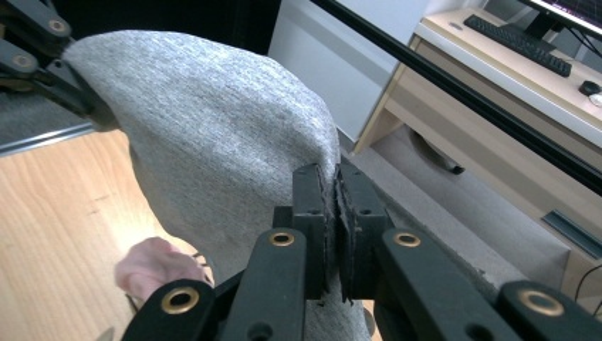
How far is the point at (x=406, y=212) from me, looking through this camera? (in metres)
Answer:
I'd estimate 1.465 metres.
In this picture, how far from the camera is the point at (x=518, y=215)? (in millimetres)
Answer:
The depth is 1670 millimetres.
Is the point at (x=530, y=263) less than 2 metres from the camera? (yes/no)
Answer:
Yes.
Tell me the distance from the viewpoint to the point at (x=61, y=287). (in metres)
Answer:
0.390 metres, roughly.
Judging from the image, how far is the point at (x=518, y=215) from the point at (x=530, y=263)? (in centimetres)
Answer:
Straight line: 30.9 centimetres.
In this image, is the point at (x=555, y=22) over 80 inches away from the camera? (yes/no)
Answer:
No.
